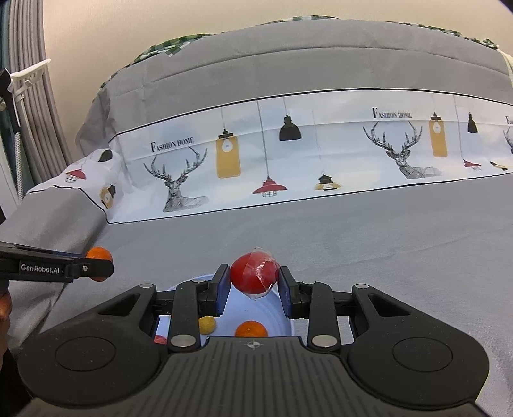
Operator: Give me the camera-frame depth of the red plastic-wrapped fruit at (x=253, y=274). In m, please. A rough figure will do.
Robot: 0.14 metres
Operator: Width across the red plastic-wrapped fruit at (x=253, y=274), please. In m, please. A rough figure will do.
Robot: 0.03 metres
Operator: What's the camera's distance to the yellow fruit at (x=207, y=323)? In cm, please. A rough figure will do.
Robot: 27 centimetres
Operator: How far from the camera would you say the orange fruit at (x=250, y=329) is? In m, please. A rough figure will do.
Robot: 0.24 metres
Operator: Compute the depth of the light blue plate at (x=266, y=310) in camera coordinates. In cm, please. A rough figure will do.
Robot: 29 centimetres
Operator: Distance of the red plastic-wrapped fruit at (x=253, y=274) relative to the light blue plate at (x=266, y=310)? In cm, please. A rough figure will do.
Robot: 17 centimetres
